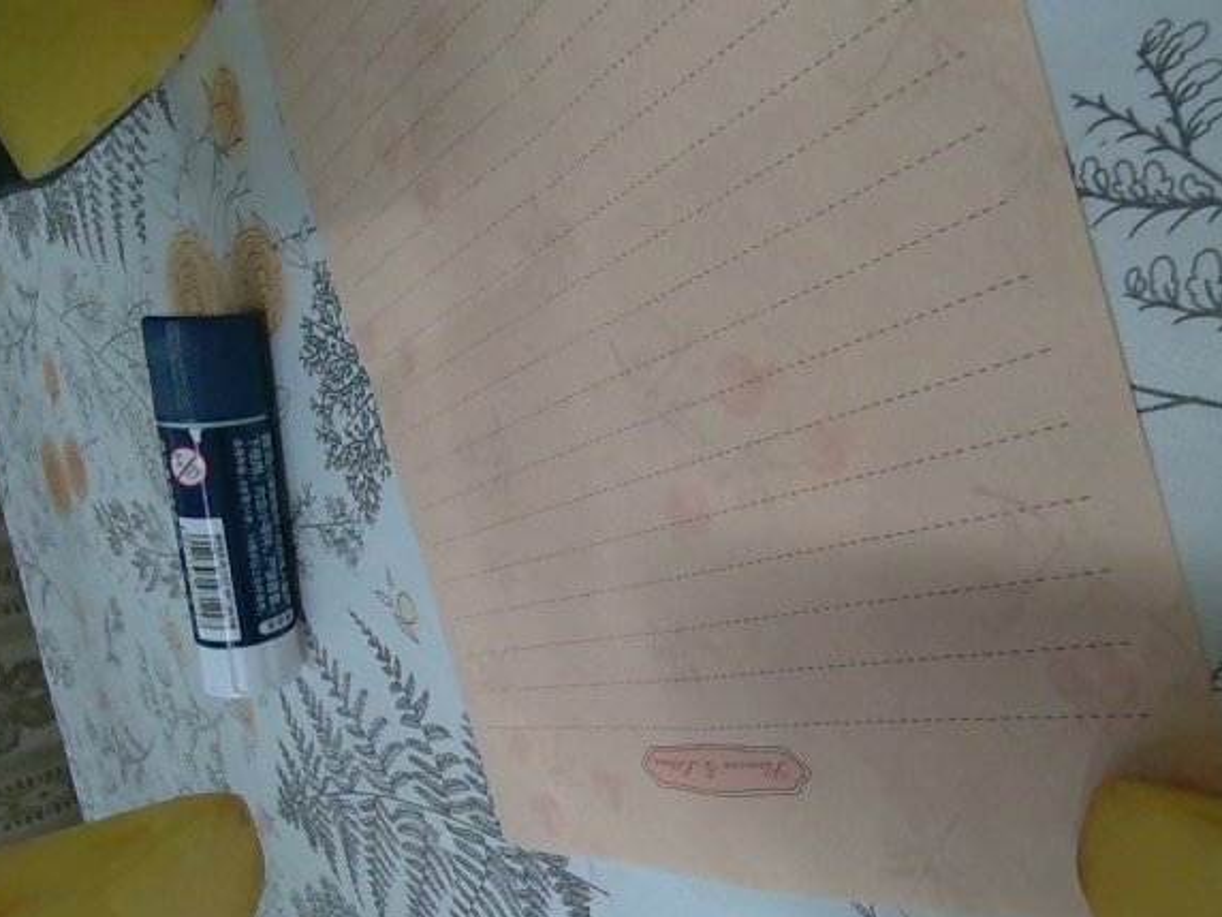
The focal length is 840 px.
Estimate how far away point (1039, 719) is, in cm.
9.5
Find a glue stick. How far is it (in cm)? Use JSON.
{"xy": [221, 503], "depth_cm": 20.1}
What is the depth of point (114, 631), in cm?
36.9
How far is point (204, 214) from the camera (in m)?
0.217
